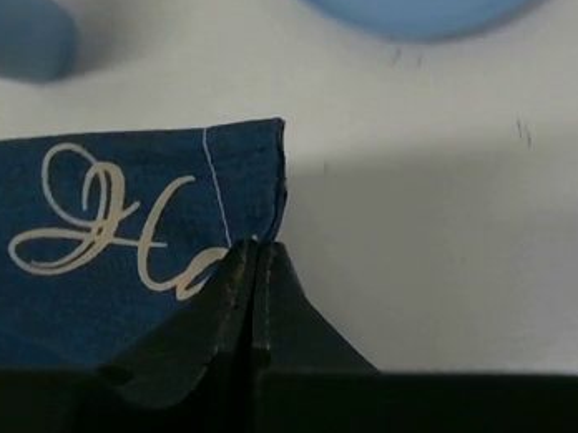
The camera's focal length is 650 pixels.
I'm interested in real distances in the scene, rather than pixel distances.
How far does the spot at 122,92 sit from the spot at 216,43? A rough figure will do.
Roughly 0.07 metres.
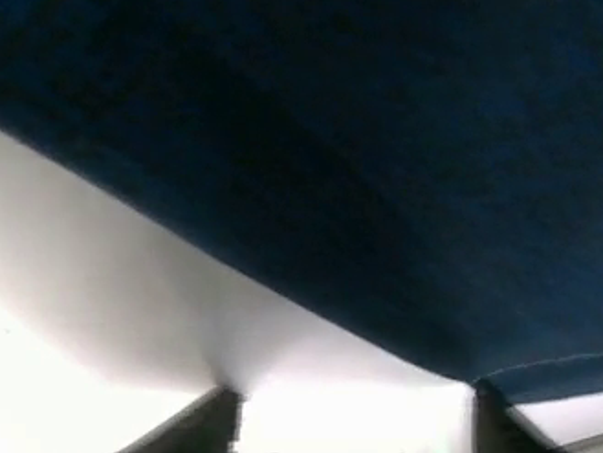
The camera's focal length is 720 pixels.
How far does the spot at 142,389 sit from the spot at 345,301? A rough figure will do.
Roughly 0.05 metres.
